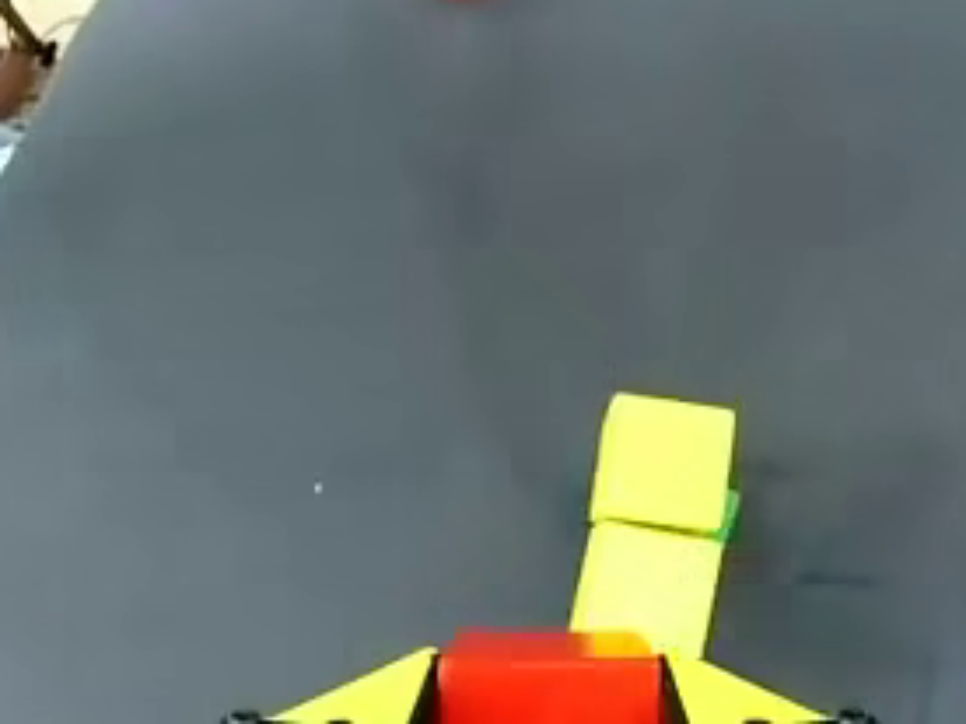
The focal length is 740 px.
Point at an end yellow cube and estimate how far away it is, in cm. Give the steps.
Location: (666, 449)
Edges: (601, 455), (729, 475)
Apparent size = sqrt((729 - 601)**2 + (475 - 455)**2) = 130 px
Real size ~ 3.1 cm
Distance from the camera = focal length * real size / apparent size = 740 * 3.1 / 130 = 17.6 cm
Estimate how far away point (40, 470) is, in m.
0.25
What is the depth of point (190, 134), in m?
0.29
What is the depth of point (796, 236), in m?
0.29
